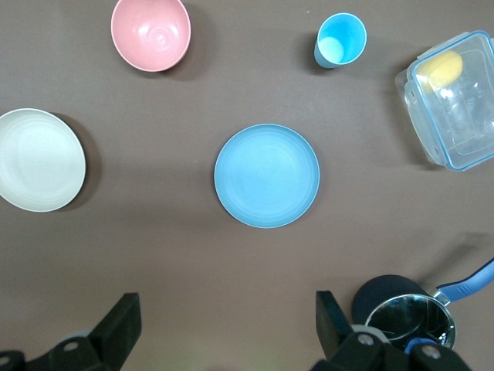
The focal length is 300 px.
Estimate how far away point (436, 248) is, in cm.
60.5
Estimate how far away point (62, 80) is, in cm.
56.5
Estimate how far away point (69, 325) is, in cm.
63.9
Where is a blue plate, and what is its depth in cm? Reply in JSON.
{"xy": [266, 170], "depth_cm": 58.4}
